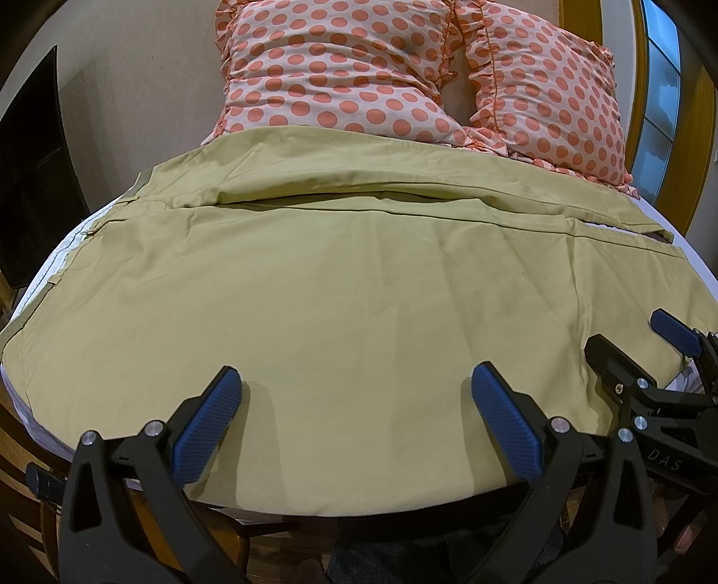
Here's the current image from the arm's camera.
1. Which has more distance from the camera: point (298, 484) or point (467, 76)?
point (467, 76)
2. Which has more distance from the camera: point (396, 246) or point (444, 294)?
point (396, 246)
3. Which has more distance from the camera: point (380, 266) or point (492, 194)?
point (492, 194)
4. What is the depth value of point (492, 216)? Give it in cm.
about 21.1 centimeters
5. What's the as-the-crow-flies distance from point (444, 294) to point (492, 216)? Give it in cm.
about 11.7 centimeters
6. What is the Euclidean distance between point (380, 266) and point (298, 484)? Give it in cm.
about 12.3 centimeters
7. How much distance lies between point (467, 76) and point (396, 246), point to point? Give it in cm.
about 53.6 centimeters
